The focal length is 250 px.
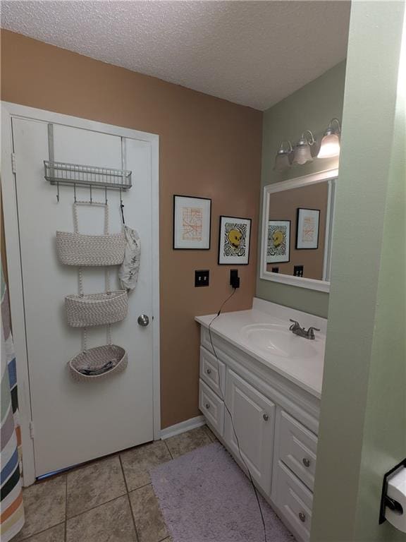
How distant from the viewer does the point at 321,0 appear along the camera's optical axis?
41.8 inches

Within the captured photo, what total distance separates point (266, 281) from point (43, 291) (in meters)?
1.55

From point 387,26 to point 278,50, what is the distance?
3.27ft

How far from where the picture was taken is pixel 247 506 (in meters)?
1.39

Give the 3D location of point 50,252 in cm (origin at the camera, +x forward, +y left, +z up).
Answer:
(143, 87, 11)

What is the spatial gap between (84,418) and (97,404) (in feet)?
0.36

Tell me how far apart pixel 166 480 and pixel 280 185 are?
2095 mm

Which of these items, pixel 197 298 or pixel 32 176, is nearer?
pixel 32 176

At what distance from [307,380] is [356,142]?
0.89 meters

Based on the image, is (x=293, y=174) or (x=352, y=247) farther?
(x=293, y=174)

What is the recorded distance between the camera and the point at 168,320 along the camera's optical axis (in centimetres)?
181

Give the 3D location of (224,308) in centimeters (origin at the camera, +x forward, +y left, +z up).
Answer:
(202, -17, -30)

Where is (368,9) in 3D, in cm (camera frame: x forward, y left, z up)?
(59, -39, 62)

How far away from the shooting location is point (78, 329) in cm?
154

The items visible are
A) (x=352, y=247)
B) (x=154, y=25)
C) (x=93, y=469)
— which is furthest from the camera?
(x=93, y=469)

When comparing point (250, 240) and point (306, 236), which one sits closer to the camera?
point (306, 236)

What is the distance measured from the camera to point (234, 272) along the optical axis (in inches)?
79.5

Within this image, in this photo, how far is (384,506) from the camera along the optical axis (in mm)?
749

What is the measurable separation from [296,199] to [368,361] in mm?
1394

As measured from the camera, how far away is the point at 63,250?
1.38m

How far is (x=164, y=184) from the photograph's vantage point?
1688 mm

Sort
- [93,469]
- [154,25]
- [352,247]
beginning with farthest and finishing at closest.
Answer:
1. [93,469]
2. [154,25]
3. [352,247]

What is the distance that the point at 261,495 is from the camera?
4.73 feet
